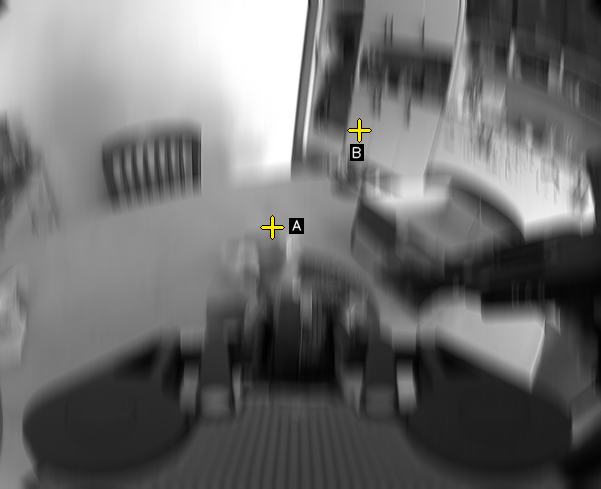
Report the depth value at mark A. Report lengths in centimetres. 54.1 centimeters
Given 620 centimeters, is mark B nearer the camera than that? Yes
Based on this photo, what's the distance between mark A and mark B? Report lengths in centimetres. 232.1 centimeters
